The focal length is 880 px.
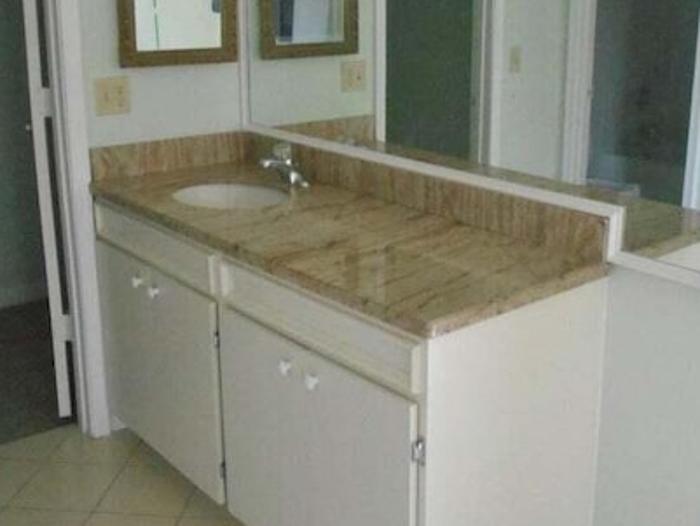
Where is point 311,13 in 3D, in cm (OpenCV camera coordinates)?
(-12, -76, 262)

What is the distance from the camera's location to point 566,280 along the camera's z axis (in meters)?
1.77

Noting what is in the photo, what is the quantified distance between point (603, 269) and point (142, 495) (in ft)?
4.90

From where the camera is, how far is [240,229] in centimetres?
215

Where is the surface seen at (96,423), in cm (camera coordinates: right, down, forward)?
(-80, 51, 289)

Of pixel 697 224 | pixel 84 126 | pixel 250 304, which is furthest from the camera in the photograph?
pixel 84 126

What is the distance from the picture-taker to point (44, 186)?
2.70m

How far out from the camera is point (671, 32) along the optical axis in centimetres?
167

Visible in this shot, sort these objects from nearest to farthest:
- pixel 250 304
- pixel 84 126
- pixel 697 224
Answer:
pixel 697 224, pixel 250 304, pixel 84 126

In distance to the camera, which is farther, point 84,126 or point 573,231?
point 84,126

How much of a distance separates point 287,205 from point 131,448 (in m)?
0.98

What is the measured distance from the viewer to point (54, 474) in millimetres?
2712

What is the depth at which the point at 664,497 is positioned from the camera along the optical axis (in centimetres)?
190

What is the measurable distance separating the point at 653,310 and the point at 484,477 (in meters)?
0.50

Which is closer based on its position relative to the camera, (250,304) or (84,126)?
(250,304)

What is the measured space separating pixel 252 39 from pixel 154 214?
794 millimetres

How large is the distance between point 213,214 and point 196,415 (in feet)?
1.74

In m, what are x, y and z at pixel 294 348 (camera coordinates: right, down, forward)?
(-0.12, 0.18, 1.92)

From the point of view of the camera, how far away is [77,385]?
288cm

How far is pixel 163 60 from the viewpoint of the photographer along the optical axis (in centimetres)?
268

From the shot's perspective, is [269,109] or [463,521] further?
[269,109]

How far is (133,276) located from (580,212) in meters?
1.29

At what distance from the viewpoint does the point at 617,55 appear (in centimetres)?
180
